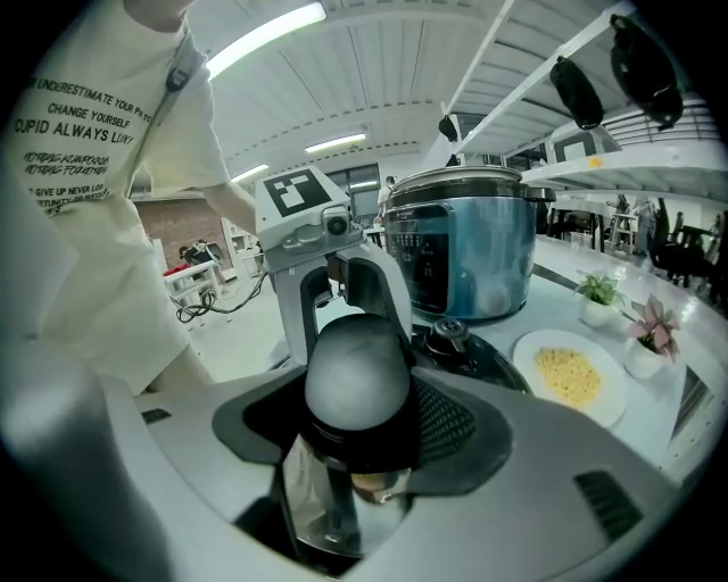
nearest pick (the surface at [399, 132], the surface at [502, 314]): The surface at [502, 314]
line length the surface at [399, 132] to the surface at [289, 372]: 4.85 m
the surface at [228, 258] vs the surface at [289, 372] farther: The surface at [228, 258]
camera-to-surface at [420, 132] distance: 3.13 m
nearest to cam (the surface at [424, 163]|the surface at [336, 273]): The surface at [336, 273]
